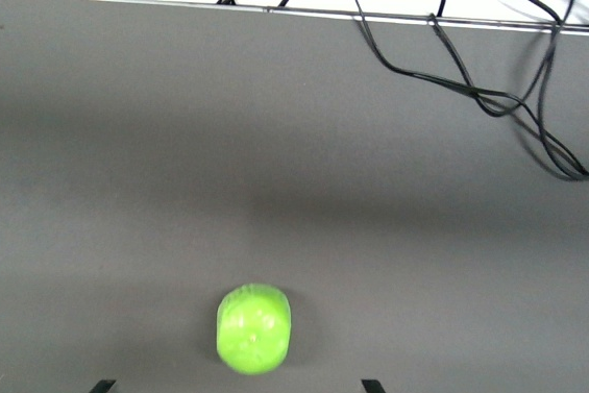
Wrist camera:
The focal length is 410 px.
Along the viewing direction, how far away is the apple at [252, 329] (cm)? 32 cm
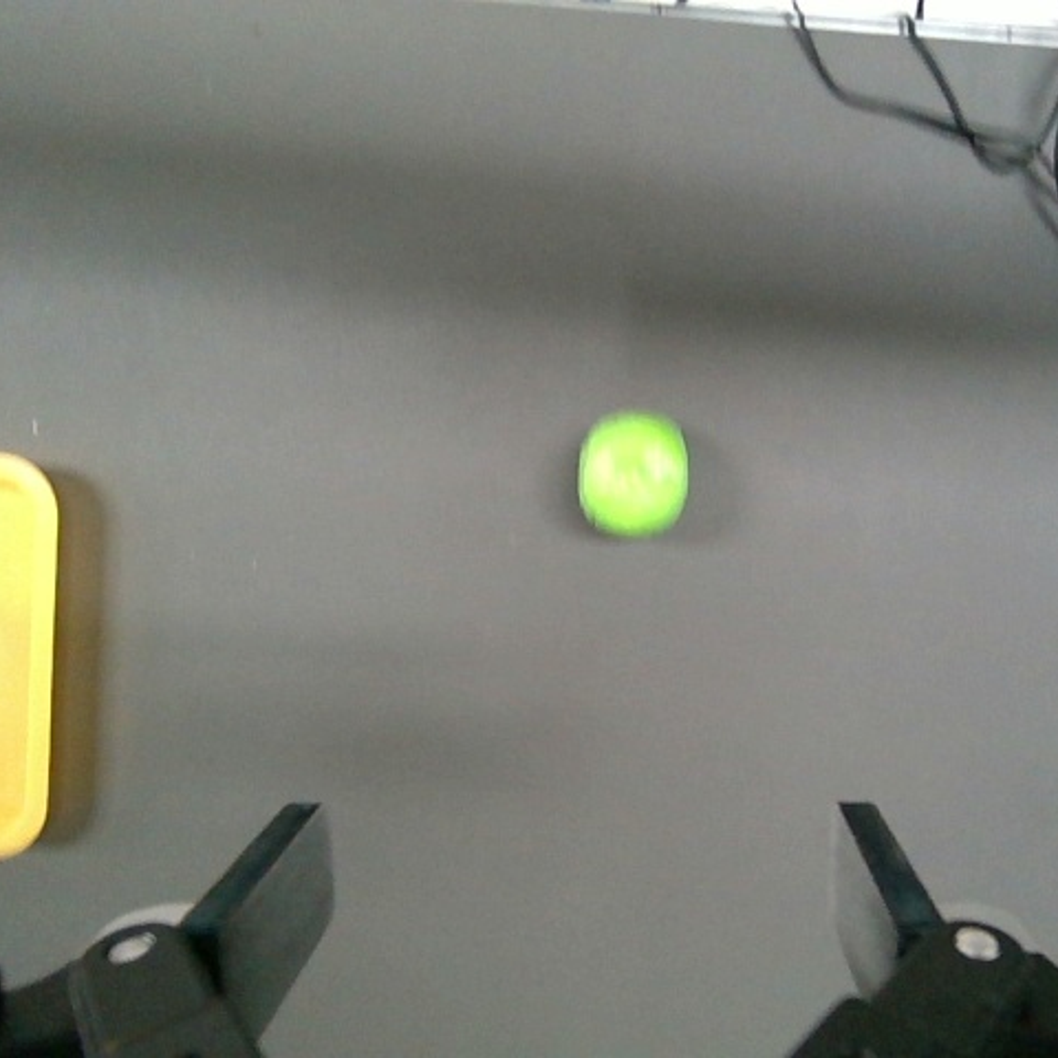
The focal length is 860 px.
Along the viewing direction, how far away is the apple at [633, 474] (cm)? 49 cm
